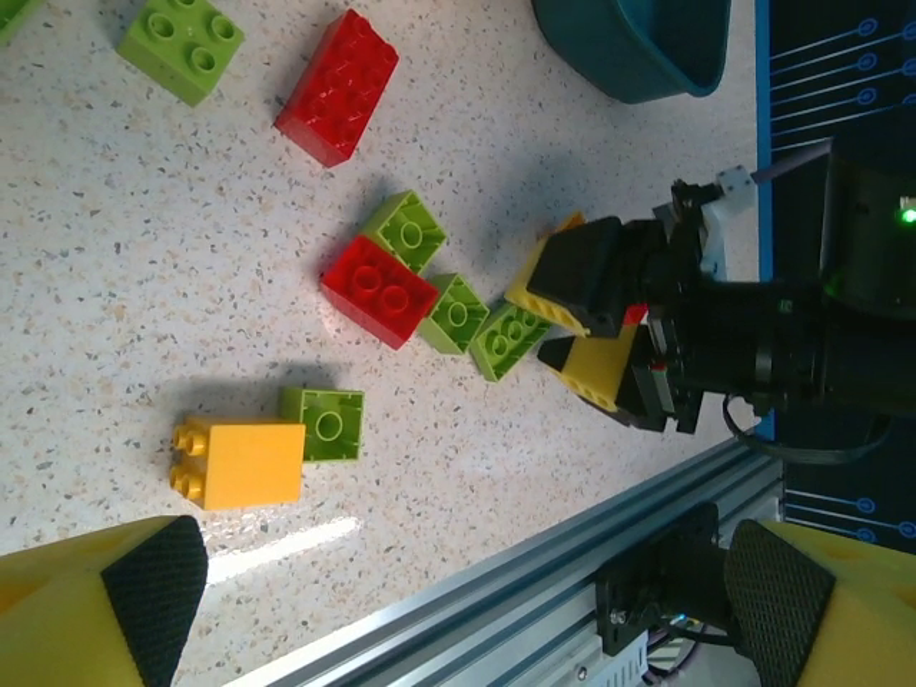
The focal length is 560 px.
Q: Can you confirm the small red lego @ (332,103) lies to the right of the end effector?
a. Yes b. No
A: b
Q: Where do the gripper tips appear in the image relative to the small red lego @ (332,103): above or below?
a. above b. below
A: b
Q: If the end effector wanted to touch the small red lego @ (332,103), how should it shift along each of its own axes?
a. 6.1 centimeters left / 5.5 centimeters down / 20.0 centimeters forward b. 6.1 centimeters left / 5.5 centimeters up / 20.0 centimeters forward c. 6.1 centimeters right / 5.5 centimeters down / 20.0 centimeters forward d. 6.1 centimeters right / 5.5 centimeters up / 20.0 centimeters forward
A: b
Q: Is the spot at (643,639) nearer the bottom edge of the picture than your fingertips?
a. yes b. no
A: a
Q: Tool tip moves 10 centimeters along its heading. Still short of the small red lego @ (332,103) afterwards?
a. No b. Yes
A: b
